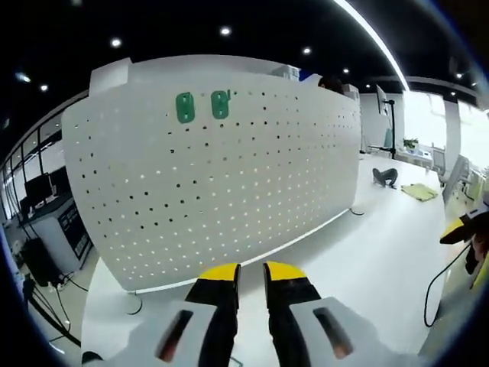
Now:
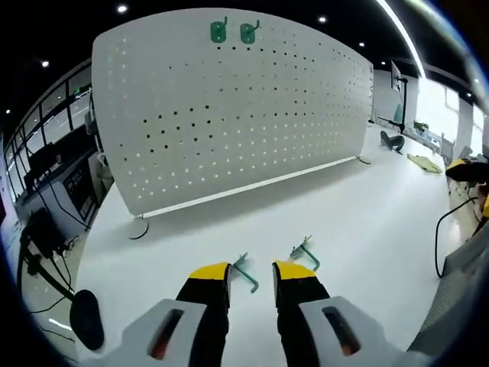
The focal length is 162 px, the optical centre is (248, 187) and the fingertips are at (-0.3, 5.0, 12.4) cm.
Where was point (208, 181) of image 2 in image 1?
[193, 266]
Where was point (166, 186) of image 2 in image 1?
[154, 271]
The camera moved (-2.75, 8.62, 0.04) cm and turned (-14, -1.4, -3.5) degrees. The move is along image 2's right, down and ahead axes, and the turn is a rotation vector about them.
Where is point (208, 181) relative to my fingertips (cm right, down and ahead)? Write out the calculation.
In image 1: (193, 266)
Lens distortion: too large to triangulate
Estimated depth ≈ 30.0 cm
Right of the camera ≈ -7.6 cm
Down from the camera ≈ -1.1 cm
From the fingertips = (right, down, depth) - fingertips = (-7.6, -1.1, 30.0) - (-0.3, 5.0, 12.4) = (-7.3, -6.1, 17.6) cm
Between the fingers? no
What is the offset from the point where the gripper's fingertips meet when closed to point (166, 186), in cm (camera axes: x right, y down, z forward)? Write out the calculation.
In image 1: (154, 271)
Lens distortion: too large to triangulate
Estimated depth ≈ 26.7 cm
Right of the camera ≈ -14.8 cm
Down from the camera ≈ -0.2 cm
From the fingertips = (right, down, depth) - fingertips = (-14.8, -0.2, 26.7) - (-0.3, 5.0, 12.4) = (-14.5, -5.2, 14.3) cm
Between the fingers? no
